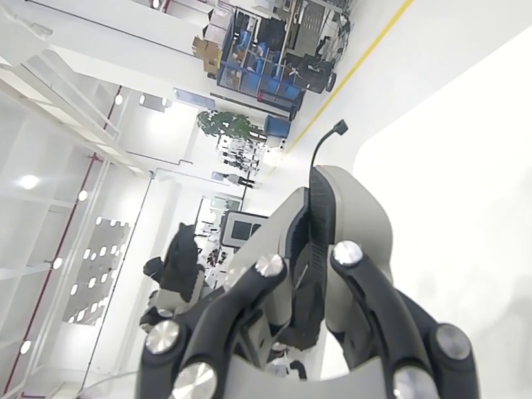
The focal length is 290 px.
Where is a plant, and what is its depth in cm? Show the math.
Pixel: (229, 124)
Edge pixels: (197, 121), (258, 127)
Apparent span = √((258 - 197)² + (127 - 121)²) = 61 px
True span ≈ 129.7 cm
Distance from the camera = focal length × true span / apparent span = 290 × 129.7 / 61 = 616.6 cm
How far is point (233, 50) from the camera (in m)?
4.805
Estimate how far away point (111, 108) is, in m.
6.445
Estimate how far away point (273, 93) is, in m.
5.366
